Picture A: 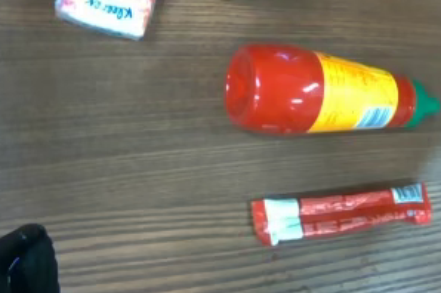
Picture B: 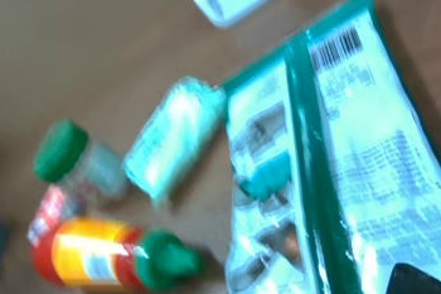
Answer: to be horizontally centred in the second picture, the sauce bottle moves right.
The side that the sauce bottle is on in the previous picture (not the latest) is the right.
